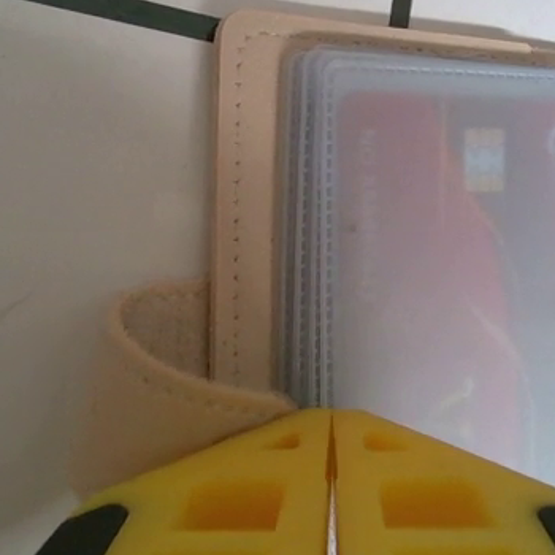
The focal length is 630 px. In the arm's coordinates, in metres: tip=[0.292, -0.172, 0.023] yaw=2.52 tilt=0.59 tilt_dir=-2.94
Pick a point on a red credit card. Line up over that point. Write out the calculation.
Red credit card: at (470, 238)
Spot straight below the gripper: (297, 408)
Offset right in the image ≈ 0.029 m
Offset up in the image ≈ 0.028 m
Image right, in the arm's axes = (cos(yaw), sin(yaw)) = (cos(2.52), sin(2.52)) = (-0.813, 0.582)
Image up, in the arm's axes = (-sin(yaw), cos(yaw)) = (-0.582, -0.813)
Move = offset right * image right + offset up * image up = 0.029 * (-0.813, 0.582) + 0.028 * (-0.582, -0.813) = (-0.040, -0.006) m
Goal = tip + move = (0.292, -0.172) + (-0.040, -0.006) = (0.252, -0.178) m
Distance to move = sqrt((-0.040)^2 + (-0.006)^2) = 0.040 m
Lined up before moving (within 0.02 m)? 0.040 >= 0.02, so no
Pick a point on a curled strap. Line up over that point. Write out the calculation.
Curled strap: at (160, 349)
Spot straight below the gripper: (297, 408)
Offset right in the image ≈ -0.023 m
Offset up in the image ≈ 0.013 m
Image right, in the arm's axes = (cos(yaw), sin(yaw)) = (cos(2.52), sin(2.52)) = (-0.813, 0.582)
Image up, in the arm's axes = (-sin(yaw), cos(yaw)) = (-0.582, -0.813)
Move = offset right * image right + offset up * image up = -0.023 * (-0.813, 0.582) + 0.013 * (-0.582, -0.813) = (0.011, -0.024) m
Goal = tip + move = (0.292, -0.172) + (0.011, -0.024) = (0.303, -0.196) m
Distance to move = sqrt(0.011^2 + (-0.024)^2) = 0.026 m
Lined up before moving (within 0.02 m)? 0.026 >= 0.02, so no
